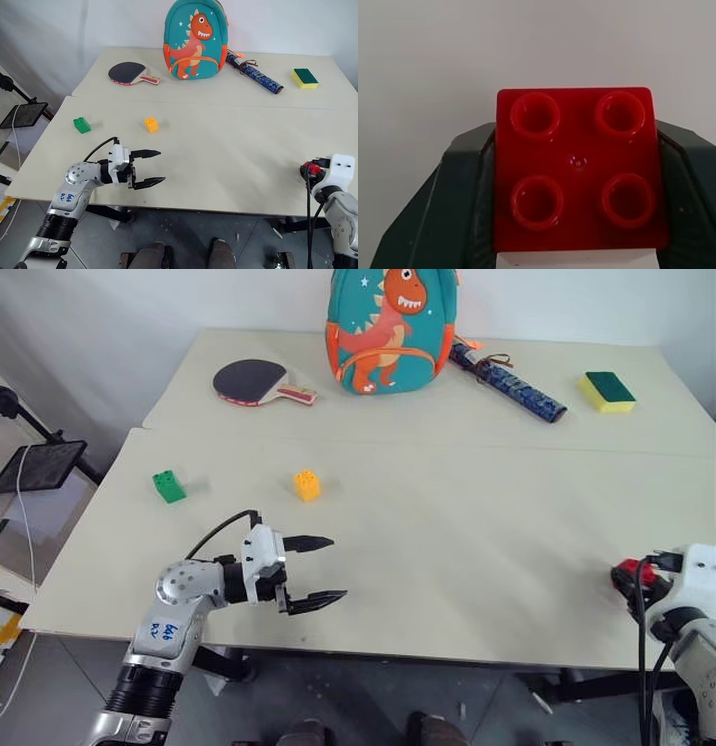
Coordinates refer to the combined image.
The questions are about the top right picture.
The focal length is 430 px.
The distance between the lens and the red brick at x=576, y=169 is 8 cm.
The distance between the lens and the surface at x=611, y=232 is 8 cm.
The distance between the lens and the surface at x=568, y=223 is 8 cm.
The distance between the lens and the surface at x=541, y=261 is 10 cm.
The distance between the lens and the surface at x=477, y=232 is 7 cm.
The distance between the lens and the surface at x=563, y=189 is 8 cm.
